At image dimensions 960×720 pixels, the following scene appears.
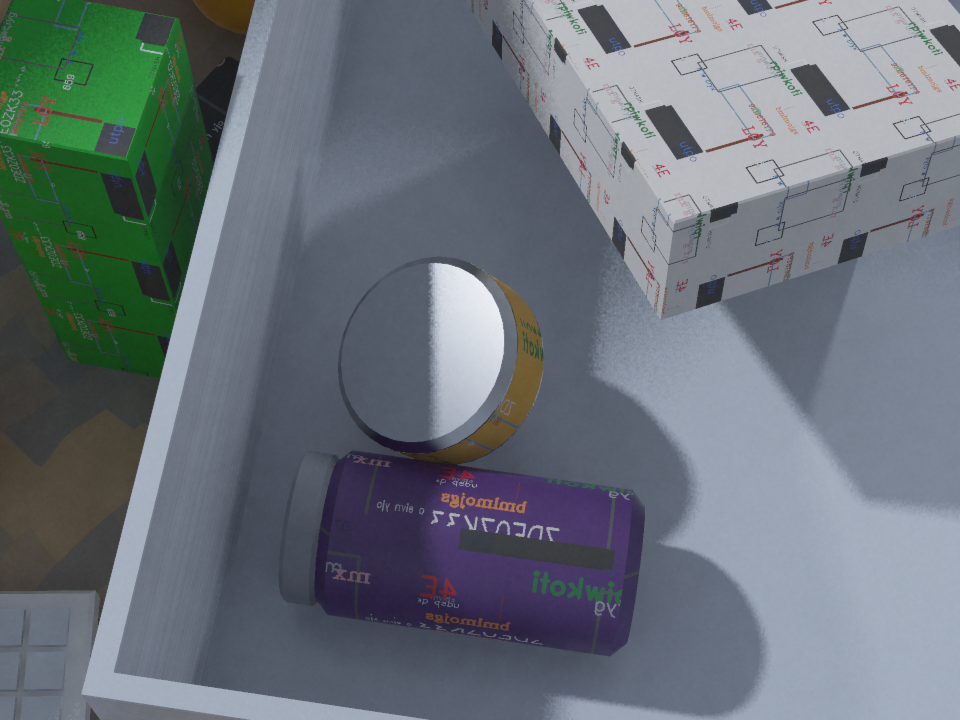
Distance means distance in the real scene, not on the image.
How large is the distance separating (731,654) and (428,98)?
12.40 inches

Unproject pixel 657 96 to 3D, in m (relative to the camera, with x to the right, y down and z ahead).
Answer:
(0.071, -0.106, 0.705)

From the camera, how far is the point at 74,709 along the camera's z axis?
73.2 cm

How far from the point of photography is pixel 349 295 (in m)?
0.830

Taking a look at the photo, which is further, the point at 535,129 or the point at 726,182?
the point at 535,129

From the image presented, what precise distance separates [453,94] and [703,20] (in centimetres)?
18.1

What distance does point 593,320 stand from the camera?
2.707 feet

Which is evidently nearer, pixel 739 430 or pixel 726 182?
pixel 726 182

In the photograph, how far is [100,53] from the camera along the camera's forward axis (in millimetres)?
654

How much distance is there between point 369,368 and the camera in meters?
0.741

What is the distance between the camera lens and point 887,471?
0.794 metres

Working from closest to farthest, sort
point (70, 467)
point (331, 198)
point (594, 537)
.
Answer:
point (594, 537) → point (70, 467) → point (331, 198)

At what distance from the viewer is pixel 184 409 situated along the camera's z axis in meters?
0.632

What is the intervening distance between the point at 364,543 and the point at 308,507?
28 mm

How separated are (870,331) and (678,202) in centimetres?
19.5

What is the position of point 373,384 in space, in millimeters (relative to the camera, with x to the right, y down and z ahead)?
(-45, 10, 739)

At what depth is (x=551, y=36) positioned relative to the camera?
2.394ft
